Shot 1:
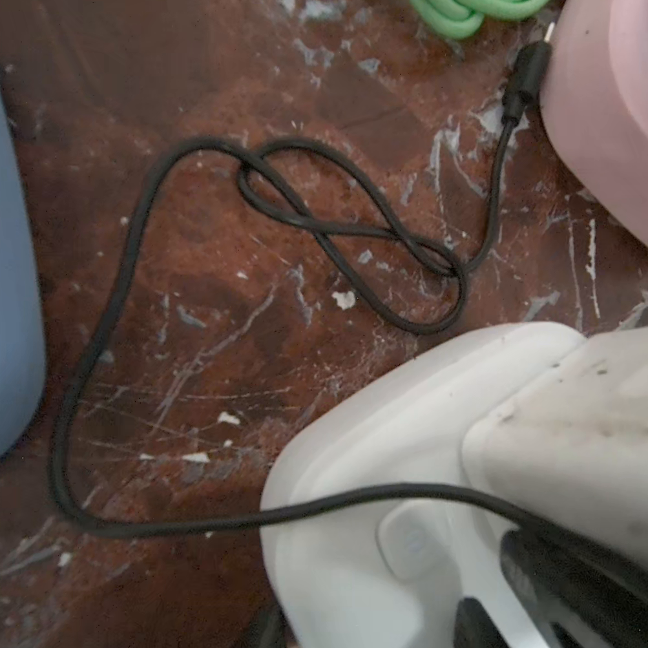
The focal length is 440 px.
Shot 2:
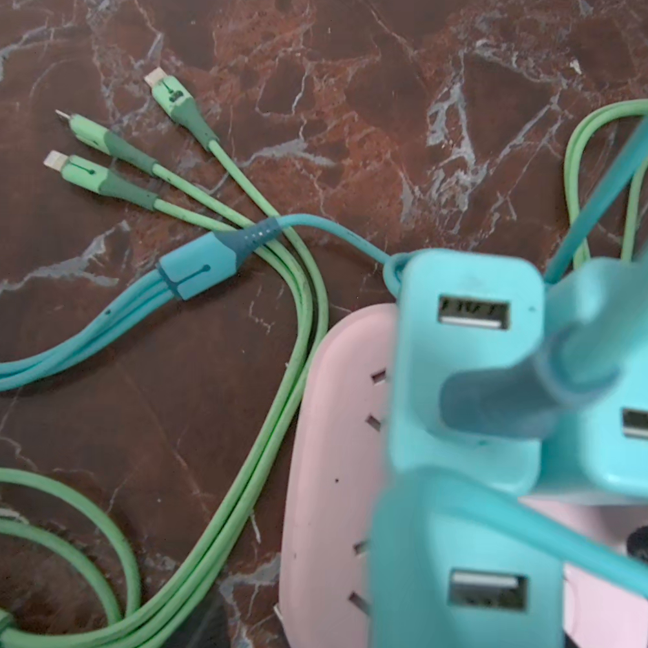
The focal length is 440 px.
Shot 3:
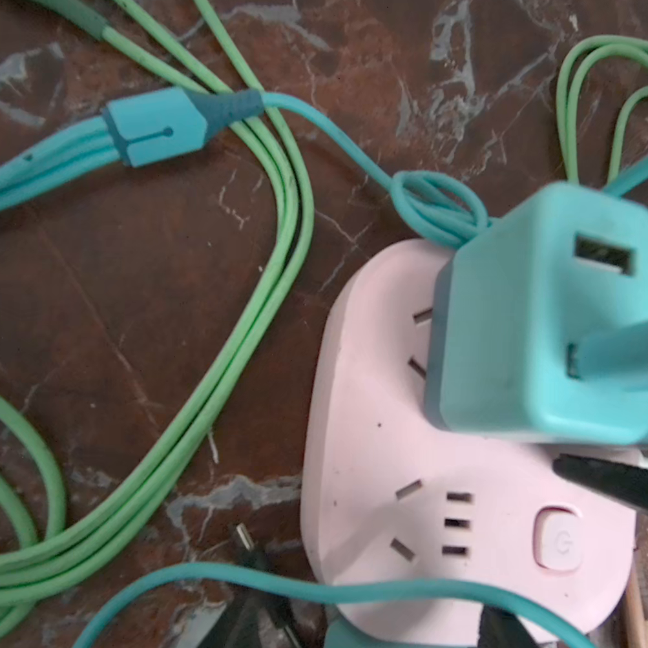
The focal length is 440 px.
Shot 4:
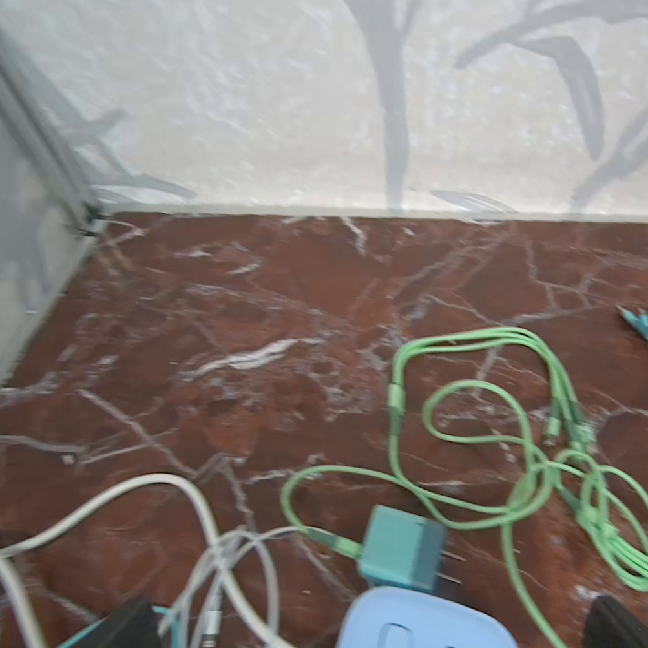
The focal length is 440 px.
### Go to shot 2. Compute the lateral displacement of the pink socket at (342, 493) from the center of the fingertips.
Left: 0.006 metres.

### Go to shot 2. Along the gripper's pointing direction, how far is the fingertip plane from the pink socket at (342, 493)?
Around 0.021 metres.

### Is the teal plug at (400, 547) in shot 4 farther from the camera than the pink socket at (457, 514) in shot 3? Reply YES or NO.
YES.

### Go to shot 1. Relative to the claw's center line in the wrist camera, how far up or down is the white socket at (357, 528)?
Up: 0.021 metres.

